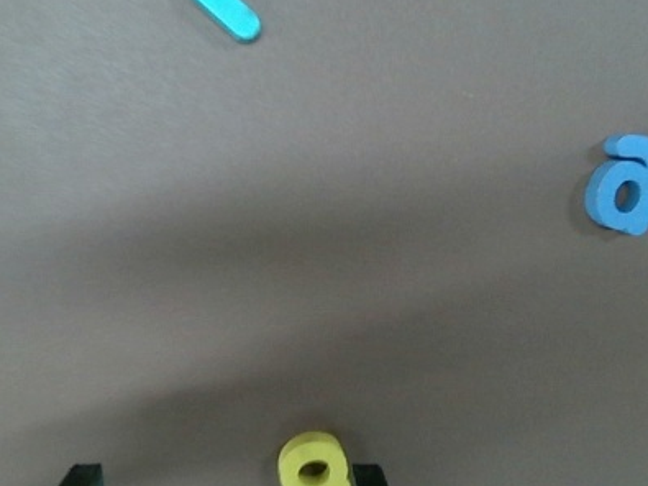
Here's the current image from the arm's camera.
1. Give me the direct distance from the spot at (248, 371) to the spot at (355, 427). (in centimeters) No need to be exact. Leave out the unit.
4
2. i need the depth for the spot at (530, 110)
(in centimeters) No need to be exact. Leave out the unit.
23
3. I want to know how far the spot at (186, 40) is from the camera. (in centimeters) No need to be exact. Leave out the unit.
20
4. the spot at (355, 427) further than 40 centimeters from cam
No.
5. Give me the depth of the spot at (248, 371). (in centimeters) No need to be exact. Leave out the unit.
22
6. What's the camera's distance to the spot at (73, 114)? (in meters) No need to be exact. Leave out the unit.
0.20
